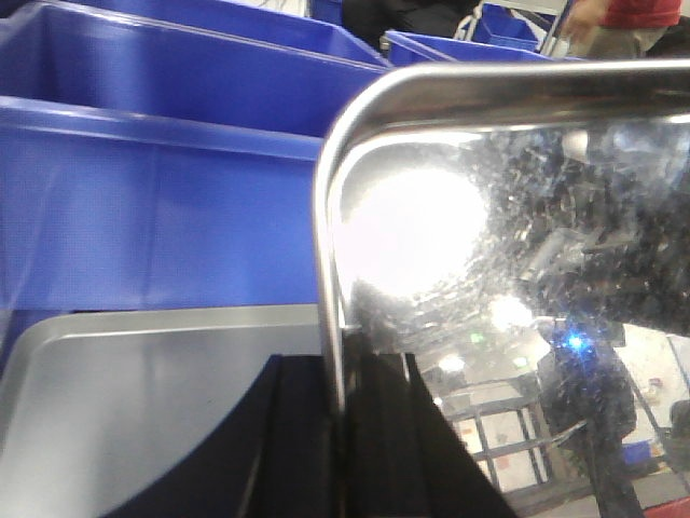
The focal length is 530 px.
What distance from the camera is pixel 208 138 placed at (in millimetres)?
364

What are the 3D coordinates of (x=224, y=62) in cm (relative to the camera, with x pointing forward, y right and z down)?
(64.3, -13.0, -21.1)

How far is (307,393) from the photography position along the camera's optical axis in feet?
0.326

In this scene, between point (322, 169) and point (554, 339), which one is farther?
point (554, 339)

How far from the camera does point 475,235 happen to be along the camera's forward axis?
16.0cm

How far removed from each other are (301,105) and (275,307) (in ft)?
1.095

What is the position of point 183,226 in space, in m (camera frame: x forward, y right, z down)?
(0.403, -0.113, -0.008)

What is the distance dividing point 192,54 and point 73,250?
1.091 feet

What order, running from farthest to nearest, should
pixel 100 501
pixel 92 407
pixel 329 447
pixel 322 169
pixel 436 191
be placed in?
1. pixel 92 407
2. pixel 100 501
3. pixel 436 191
4. pixel 322 169
5. pixel 329 447

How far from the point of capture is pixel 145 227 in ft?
1.292

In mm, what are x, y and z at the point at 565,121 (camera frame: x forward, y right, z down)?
(166, 72, -36)

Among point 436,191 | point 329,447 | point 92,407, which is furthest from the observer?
point 92,407

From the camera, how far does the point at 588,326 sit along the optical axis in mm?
173

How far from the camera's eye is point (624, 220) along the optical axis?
0.174 m

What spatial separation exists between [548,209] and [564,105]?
3.2cm

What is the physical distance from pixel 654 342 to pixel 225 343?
31.3cm

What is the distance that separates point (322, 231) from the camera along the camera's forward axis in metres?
0.122

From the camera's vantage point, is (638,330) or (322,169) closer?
(322,169)

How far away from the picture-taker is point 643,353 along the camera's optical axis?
0.593 feet

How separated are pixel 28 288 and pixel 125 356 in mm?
85

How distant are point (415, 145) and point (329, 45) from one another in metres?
0.719

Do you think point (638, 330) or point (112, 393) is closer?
point (638, 330)

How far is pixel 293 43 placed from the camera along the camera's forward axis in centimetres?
81.4
